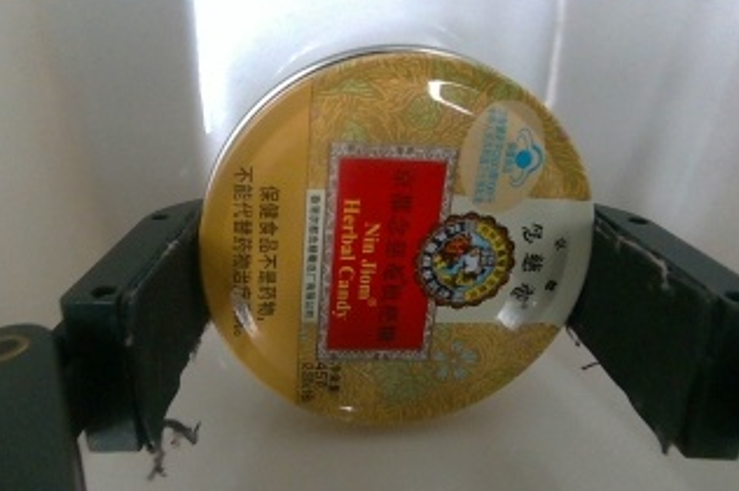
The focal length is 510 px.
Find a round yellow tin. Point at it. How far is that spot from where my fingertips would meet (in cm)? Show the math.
Where the fingertips would meet: pixel (378, 249), depth ≈ 11.2 cm
Round yellow tin: pixel (398, 216), depth ≈ 8.4 cm
Forward = object depth - fingertip depth = 8.4 - 11.2 = -2.8 cm
Right of the fingertips ≈ 0.1 cm
Down from the fingertips ≈ -0.7 cm
Total distance = sqrt(forward^2 + right^2 + down^2) = sqrt((-2.8)^2 + 0.1^2 + (-0.7)^2) = 2.9 cm
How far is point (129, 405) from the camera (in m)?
0.069
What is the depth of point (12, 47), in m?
0.111
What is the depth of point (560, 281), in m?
0.090
